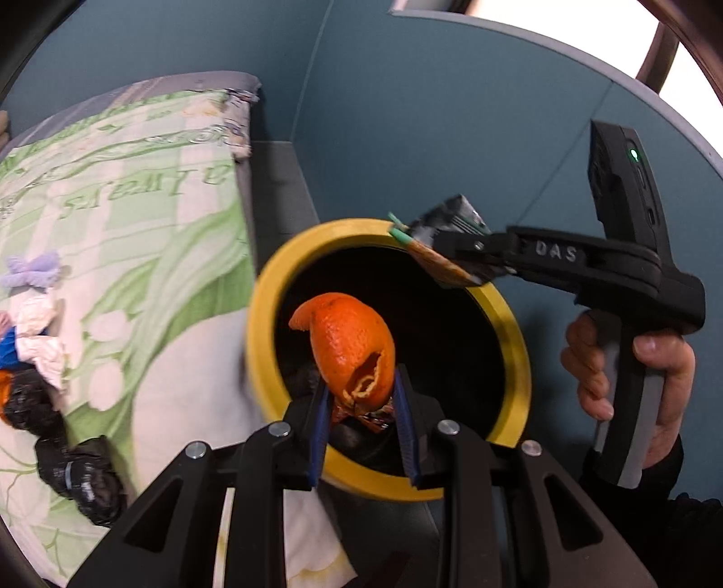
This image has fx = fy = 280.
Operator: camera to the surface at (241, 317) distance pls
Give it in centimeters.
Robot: Around 26.3cm.
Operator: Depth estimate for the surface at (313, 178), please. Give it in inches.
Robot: Around 44.7in.
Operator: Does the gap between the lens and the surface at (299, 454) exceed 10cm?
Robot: No.
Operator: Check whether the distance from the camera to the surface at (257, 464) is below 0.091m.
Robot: Yes.
